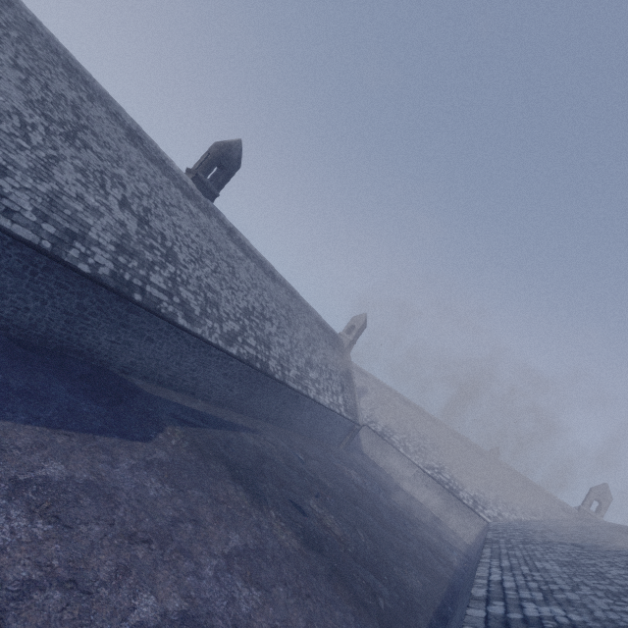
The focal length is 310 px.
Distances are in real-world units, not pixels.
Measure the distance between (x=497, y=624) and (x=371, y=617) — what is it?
5.39m

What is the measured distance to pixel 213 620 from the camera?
19.4 feet

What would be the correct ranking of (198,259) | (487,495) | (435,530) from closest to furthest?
(198,259), (435,530), (487,495)

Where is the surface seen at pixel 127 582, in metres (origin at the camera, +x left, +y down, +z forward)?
(3.27, 4.69, 5.49)

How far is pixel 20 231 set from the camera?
9.03 meters

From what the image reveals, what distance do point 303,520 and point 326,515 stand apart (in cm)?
229

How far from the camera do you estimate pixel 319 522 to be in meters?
12.7

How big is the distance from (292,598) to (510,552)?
10.3 meters

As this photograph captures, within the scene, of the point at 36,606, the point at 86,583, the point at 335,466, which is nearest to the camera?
the point at 36,606

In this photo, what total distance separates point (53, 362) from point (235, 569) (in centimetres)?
842

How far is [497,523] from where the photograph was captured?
29.0m

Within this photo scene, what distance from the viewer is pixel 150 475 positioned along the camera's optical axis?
8.43 m

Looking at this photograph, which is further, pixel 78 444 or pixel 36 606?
pixel 78 444

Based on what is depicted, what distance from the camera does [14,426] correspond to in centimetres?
687

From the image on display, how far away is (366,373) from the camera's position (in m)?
50.1

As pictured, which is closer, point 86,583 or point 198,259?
point 86,583

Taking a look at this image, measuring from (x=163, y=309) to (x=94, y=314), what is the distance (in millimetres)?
2377

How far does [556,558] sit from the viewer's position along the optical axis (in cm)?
1124

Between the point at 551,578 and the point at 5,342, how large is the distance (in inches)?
668

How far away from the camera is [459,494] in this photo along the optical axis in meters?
32.8

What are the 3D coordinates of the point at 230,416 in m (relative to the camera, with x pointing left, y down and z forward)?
(4.57, 5.59, 17.11)

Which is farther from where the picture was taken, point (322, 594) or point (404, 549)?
point (404, 549)

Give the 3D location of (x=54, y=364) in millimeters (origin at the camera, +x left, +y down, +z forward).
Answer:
(8369, 1629, 10125)
